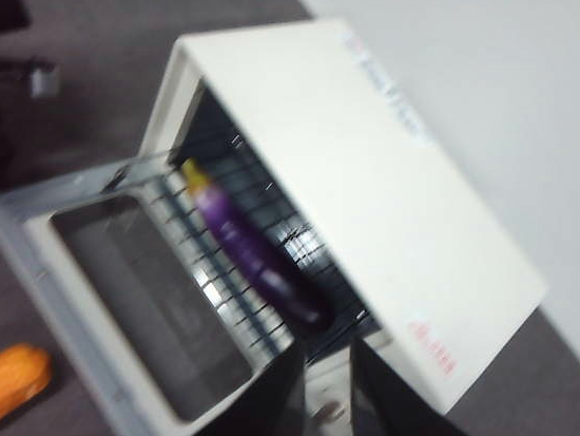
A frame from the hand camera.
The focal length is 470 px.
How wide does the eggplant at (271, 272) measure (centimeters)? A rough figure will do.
4 cm, roughly.
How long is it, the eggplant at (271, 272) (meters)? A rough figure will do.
About 0.20 m, I think.
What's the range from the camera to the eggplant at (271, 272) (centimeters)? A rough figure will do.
It's 42 cm away.
